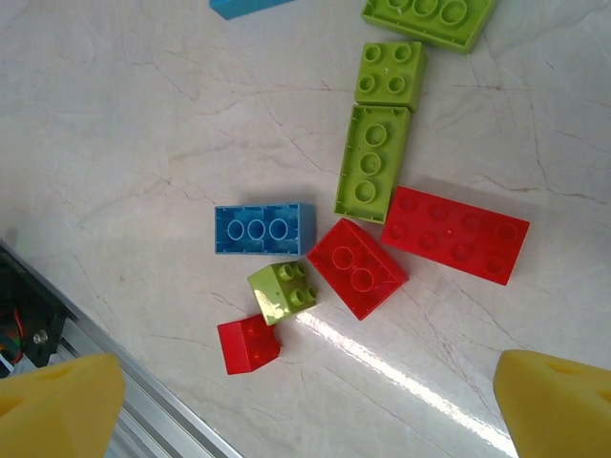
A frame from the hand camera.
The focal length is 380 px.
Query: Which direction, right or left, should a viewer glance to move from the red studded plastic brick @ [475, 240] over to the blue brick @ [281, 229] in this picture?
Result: Left
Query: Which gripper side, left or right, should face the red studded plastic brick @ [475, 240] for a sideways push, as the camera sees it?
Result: Right
